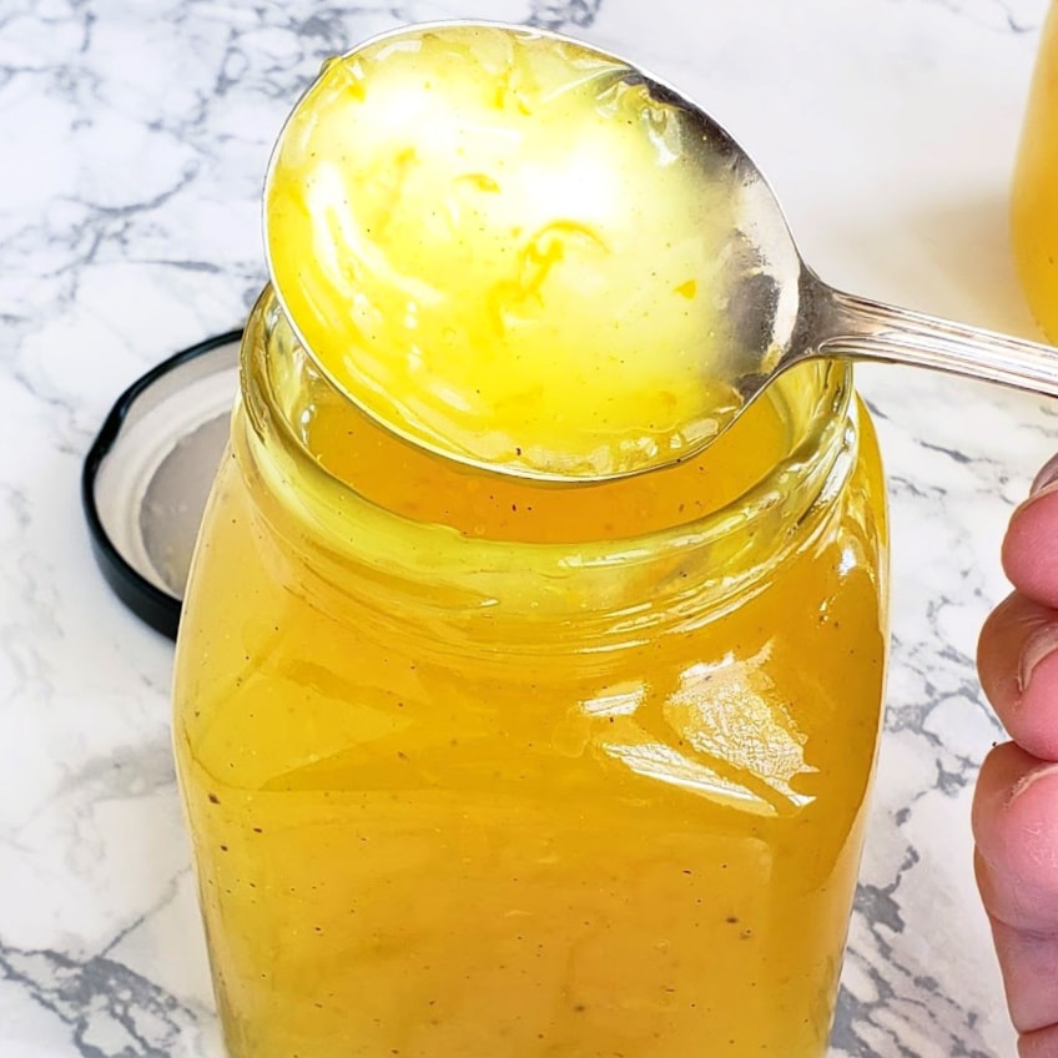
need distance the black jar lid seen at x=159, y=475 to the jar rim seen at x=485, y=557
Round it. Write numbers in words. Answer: Sixteen centimetres.
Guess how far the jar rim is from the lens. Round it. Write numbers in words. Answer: Twenty-six centimetres.
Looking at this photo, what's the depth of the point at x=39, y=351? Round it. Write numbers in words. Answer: Forty-three centimetres.
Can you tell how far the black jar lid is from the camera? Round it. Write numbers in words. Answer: Forty-one centimetres.
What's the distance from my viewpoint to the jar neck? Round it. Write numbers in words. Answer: Twenty-six centimetres.
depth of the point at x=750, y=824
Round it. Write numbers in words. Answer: Twenty-eight centimetres.
